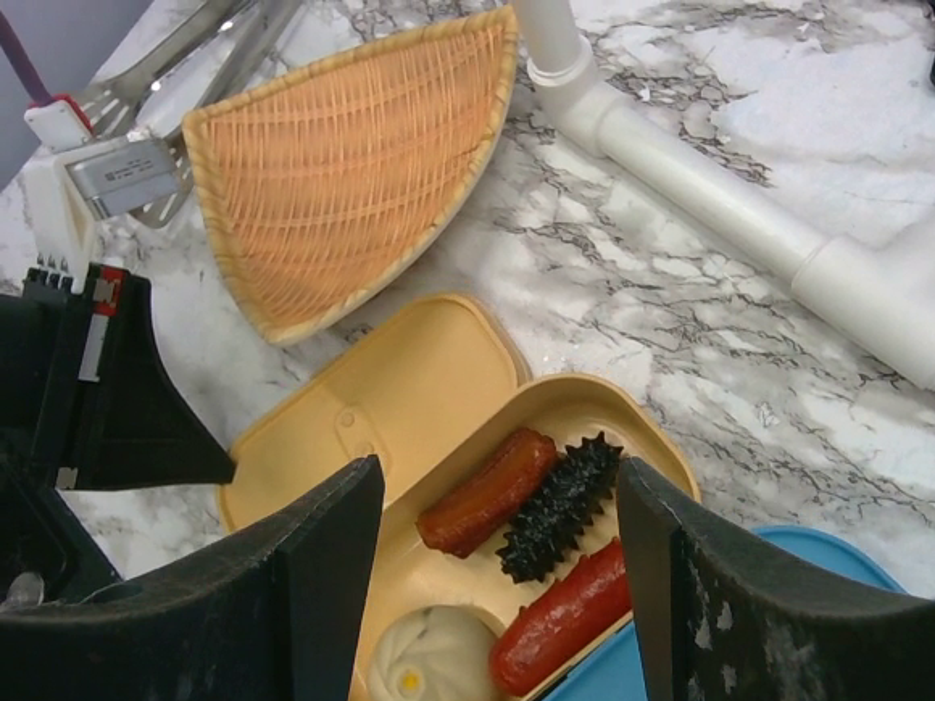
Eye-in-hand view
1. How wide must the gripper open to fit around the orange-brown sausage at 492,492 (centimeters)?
about 2.7 cm
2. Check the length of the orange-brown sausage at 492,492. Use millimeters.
about 71 mm
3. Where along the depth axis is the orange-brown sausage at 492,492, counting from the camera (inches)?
about 10.8 in
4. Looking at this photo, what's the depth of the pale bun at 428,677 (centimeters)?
about 25.2 cm
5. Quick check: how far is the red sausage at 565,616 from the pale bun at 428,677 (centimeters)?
about 6.1 cm
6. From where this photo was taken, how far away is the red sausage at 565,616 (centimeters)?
about 24.9 cm
